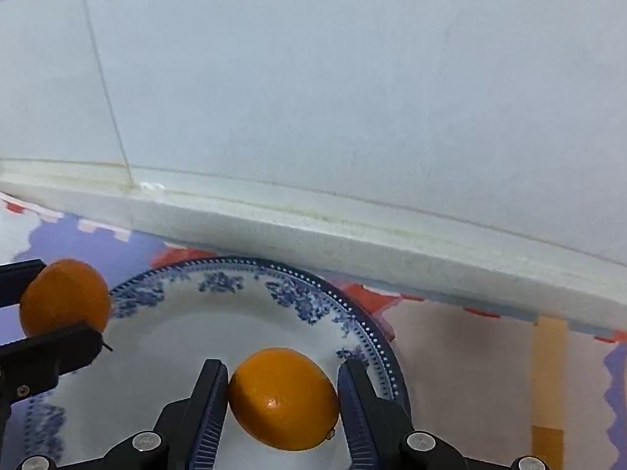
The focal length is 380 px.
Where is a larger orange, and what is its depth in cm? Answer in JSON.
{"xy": [282, 398], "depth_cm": 10.5}
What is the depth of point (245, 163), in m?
0.236
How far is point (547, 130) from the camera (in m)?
0.151
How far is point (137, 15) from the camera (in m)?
0.176
